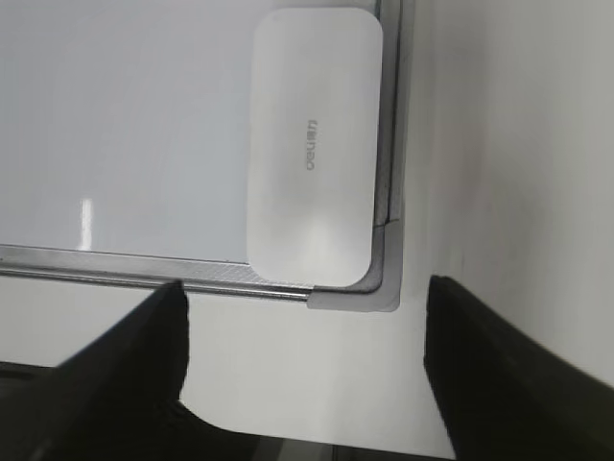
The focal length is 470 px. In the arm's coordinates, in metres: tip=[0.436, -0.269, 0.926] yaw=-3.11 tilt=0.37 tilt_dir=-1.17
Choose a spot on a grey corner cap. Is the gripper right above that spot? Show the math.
Grey corner cap: at (384, 279)
Going straight down, the gripper lands at: (332, 246)
Gap right in the picture ≈ 0.025 m
Gap up in the picture ≈ -0.018 m
Picture right, in the arm's axes = (cos(yaw), sin(yaw)) = (cos(-3.11), sin(-3.11)) = (-1.000, -0.032)
Picture up, in the arm's axes = (-sin(yaw), cos(yaw)) = (0.032, -1.000)
Move = gap right × picture right + gap up × picture up = 0.025 × (-1.000, -0.032) + (-0.018) × (0.032, -1.000) = (-0.026, 0.017) m
Goal = tip + move = (0.436, -0.269) + (-0.026, 0.017) = (0.410, -0.252) m
Length of the move = √((-0.026)² + 0.017²) = 0.031 m
Lined up (within 0.02 m)? 0.031 ≥ 0.02, so no
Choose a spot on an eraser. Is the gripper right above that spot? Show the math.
Eraser: at (315, 147)
Going straight down, the gripper lands at: (332, 246)
Gap right in the picture ≈ -0.008 m
Gap up in the picture ≈ 0.048 m
Picture right, in the arm's axes = (cos(yaw), sin(yaw)) = (cos(-3.11), sin(-3.11)) = (-1.000, -0.032)
Picture up, in the arm's axes = (-sin(yaw), cos(yaw)) = (0.032, -1.000)
Move = gap right × picture right + gap up × picture up = -0.008 × (-1.000, -0.032) + 0.048 × (0.032, -1.000) = (0.010, -0.048) m
Goal = tip + move = (0.436, -0.269) + (0.010, -0.048) = (0.446, -0.317) m
Length of the move = √(0.010² + (-0.048)²) = 0.049 m
Lined up (within 0.02 m)? 0.049 ≥ 0.02, so no
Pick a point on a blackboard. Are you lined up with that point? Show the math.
Blackboard: at (125, 125)
Going straight down, the gripper lands at: (332, 246)
Gap right in the picture ≈ -0.119 m
Gap up in the picture ≈ 0.063 m
Picture right, in the arm's axes = (cos(yaw), sin(yaw)) = (cos(-3.11), sin(-3.11)) = (-1.000, -0.032)
Picture up, in the arm's axes = (-sin(yaw), cos(yaw)) = (0.032, -1.000)
Move = gap right × picture right + gap up × picture up = -0.119 × (-1.000, -0.032) + 0.063 × (0.032, -1.000) = (0.121, -0.059) m
Goal = tip + move = (0.436, -0.269) + (0.121, -0.059) = (0.557, -0.328) m
Length of the move = √(0.121² + (-0.059)²) = 0.135 m
Lined up (within 0.02 m)? 0.135 ≥ 0.02, so no
